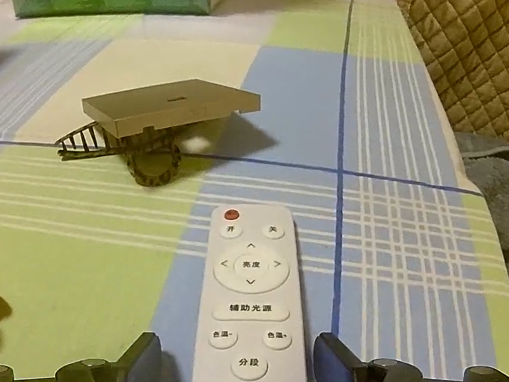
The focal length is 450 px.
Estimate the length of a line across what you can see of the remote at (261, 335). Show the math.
Actual size: about 3.5 cm
Endpoints: (197, 335), (303, 335)
Apparent size = 303 - 197 = 106 px
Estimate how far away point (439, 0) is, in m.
0.485
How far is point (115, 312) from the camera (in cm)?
18.5
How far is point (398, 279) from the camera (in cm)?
19.6
